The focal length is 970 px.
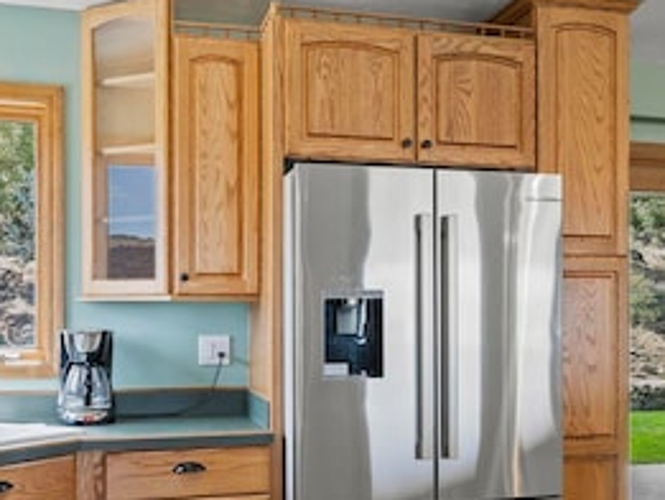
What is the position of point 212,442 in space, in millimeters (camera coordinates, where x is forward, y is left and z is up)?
(3158, 382, -626)

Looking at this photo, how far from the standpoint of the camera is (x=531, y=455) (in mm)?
3127

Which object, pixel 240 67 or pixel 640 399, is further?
pixel 640 399

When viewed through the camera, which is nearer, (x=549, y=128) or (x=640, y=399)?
(x=549, y=128)

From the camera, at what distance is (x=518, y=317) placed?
10.4 ft

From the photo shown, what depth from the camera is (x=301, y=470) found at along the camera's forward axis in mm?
2991

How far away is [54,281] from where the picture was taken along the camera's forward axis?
12.1ft

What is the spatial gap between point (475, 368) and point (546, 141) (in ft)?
2.88

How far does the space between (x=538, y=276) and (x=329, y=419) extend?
0.84 metres

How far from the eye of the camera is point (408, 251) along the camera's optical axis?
3.08 m

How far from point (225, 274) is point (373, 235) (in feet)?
2.07

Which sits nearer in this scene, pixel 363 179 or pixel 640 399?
pixel 363 179

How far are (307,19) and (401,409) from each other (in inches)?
54.5

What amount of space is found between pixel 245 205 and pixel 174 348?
661 millimetres

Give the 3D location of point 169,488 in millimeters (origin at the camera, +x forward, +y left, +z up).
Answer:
(3127, 517, -766)

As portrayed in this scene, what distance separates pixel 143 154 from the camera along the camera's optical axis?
3.52 metres

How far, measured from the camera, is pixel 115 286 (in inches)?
137

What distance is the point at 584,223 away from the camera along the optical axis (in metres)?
3.43

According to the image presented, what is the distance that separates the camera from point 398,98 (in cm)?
332

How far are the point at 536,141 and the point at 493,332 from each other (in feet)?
2.44

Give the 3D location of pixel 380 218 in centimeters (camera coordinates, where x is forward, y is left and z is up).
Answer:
(308, -16, 10)
